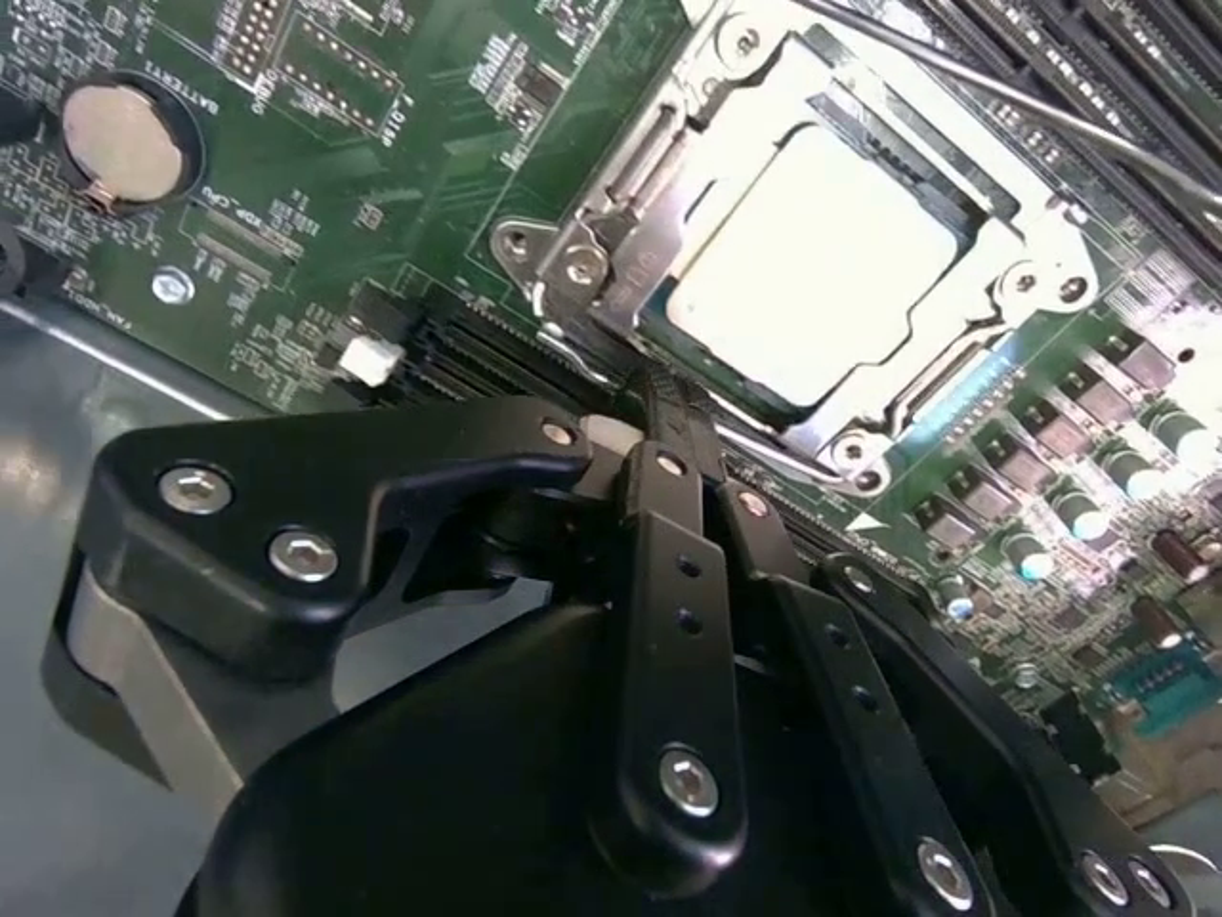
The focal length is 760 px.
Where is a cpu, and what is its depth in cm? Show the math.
Pixel: (812, 249)
Edges: (740, 372), (893, 178)
Apparent size = sqrt((893 - 740)^2 + (372 - 178)^2) = 247 px
Physical size: about 4.3 cm
Distance = focal length * physical size / apparent size = 760 * 4.3 / 247 = 13.2 cm
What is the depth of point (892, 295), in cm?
14.2
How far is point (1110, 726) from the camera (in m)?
0.208
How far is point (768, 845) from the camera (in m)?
0.067
